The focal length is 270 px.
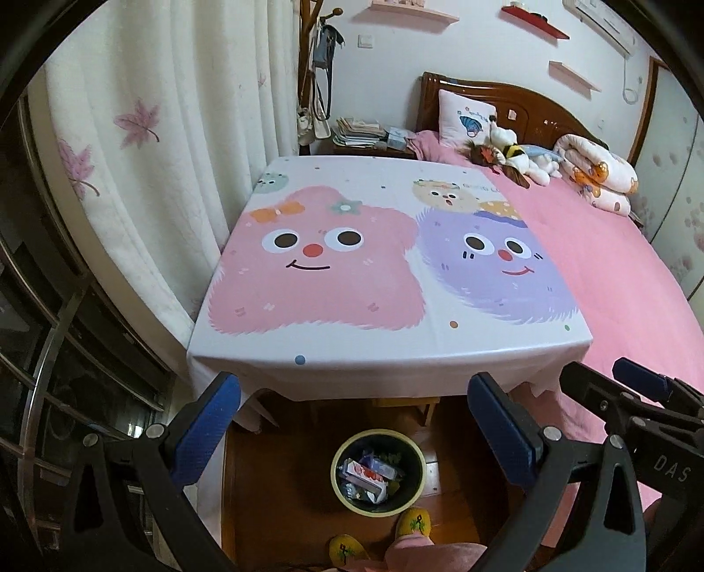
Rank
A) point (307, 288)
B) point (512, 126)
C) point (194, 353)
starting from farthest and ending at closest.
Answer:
point (512, 126), point (307, 288), point (194, 353)

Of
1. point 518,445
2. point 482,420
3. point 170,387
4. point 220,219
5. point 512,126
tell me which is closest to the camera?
point 518,445

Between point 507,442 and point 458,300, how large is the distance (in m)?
0.340

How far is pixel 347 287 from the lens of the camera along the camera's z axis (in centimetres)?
39.9

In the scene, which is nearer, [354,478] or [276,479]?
[354,478]

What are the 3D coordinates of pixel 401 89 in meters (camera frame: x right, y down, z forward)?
(0.309, -1.267, 1.286)

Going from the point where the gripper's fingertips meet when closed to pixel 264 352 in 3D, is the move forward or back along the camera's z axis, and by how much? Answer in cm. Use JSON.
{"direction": "forward", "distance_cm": 19.6}

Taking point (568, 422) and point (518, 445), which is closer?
point (518, 445)

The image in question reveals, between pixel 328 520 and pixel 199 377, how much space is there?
26.96 inches

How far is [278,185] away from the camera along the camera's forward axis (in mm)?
604

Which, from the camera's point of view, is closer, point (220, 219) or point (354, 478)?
point (220, 219)

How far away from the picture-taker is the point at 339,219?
0.511 meters

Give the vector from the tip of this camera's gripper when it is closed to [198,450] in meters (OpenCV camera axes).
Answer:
(-0.052, 0.018, -0.060)

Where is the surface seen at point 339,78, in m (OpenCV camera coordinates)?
(-0.073, -1.286, 1.216)

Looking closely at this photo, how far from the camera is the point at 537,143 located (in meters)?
1.376

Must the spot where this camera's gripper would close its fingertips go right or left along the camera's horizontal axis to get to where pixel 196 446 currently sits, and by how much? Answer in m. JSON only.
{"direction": "left", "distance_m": 0.052}

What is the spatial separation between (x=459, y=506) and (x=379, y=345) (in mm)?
808

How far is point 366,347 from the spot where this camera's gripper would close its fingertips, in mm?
210

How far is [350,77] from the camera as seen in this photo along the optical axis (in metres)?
1.219

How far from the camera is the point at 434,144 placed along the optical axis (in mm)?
1246

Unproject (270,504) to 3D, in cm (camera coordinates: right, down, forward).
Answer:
(-26.2, 67.6, 66.2)

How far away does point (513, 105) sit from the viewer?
1.208 meters

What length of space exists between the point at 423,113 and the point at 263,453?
1.894 m

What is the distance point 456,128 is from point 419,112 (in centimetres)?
30.3

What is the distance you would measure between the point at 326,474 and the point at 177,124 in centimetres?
96.0

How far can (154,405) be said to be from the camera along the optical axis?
1.687 ft

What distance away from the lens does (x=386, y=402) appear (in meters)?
0.791
